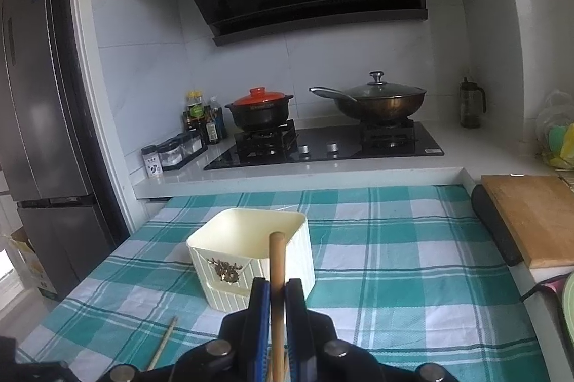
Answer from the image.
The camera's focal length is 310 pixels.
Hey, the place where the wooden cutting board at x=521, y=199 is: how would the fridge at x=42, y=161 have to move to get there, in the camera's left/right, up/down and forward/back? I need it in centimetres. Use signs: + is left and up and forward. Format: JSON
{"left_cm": -146.4, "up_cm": -17.5, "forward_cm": -59.1}

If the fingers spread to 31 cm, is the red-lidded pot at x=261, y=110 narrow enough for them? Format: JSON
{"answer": true}

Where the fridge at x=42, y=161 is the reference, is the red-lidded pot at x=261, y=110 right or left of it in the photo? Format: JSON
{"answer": "right"}

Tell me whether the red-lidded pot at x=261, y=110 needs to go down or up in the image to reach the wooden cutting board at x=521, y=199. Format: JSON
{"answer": "down"}

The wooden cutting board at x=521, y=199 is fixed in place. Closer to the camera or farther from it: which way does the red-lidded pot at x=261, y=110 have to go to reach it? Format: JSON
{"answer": "closer"}

